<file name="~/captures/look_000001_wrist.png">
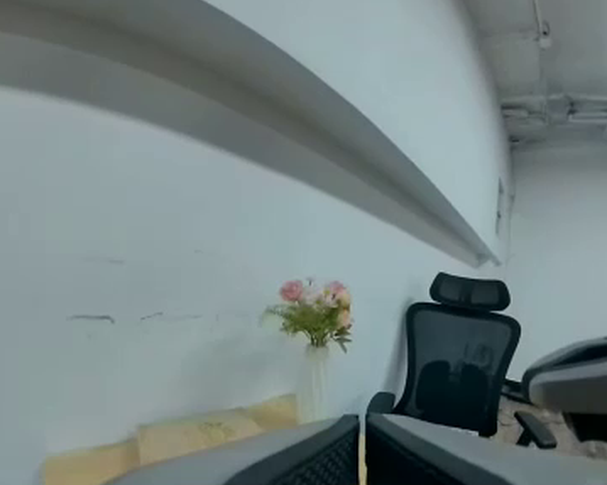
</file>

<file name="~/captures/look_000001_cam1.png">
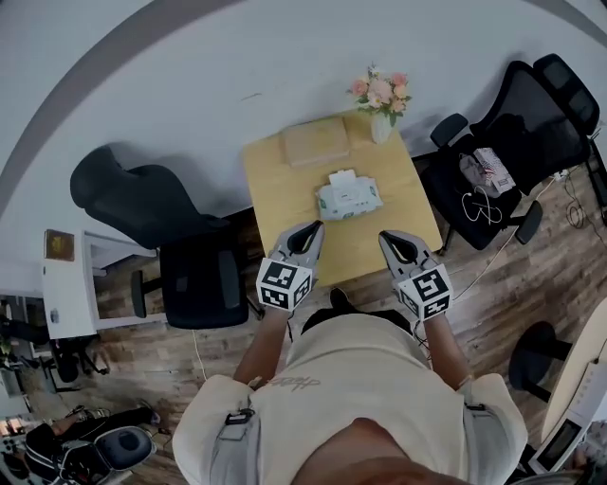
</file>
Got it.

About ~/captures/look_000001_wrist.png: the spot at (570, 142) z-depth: 216.8cm
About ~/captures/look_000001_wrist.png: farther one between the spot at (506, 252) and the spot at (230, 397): the spot at (506, 252)
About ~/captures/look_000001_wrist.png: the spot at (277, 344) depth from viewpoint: 63.5cm
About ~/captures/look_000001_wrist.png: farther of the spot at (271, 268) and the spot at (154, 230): the spot at (271, 268)
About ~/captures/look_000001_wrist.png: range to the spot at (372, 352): 93.1cm
